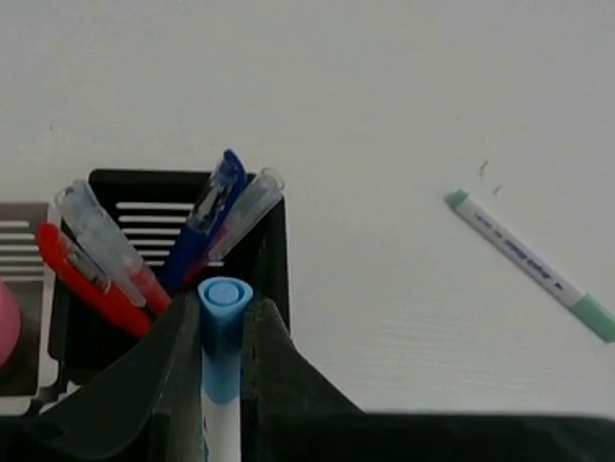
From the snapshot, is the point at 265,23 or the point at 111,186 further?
the point at 265,23

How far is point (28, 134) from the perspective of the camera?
0.364 m

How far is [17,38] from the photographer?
0.391 metres

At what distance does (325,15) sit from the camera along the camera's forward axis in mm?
445

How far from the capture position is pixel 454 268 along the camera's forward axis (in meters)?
0.380

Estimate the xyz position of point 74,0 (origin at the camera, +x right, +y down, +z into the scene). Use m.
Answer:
(-0.155, -0.153, 0.411)

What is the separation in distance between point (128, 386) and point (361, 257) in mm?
287

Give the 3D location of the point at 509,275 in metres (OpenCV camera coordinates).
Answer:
(0.117, 0.026, 0.386)

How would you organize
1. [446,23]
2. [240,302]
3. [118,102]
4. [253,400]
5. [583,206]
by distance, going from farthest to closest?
[446,23] > [583,206] > [118,102] > [240,302] > [253,400]

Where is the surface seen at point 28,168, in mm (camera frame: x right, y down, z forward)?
(-161, -36, 355)

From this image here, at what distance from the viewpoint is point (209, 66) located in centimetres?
40.9

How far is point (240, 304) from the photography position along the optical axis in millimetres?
141

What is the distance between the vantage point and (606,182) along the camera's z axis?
1.404ft

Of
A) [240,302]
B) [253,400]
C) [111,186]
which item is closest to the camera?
[253,400]

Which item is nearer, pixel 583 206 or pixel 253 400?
pixel 253 400

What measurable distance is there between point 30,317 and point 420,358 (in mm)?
207

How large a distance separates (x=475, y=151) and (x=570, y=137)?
0.070 m

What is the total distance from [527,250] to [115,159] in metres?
0.249

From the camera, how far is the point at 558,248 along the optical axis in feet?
1.312

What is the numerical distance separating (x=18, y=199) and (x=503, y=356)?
0.265 meters

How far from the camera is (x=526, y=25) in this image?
47.6 centimetres

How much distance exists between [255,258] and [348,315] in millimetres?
99

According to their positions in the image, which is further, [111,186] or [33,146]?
[33,146]
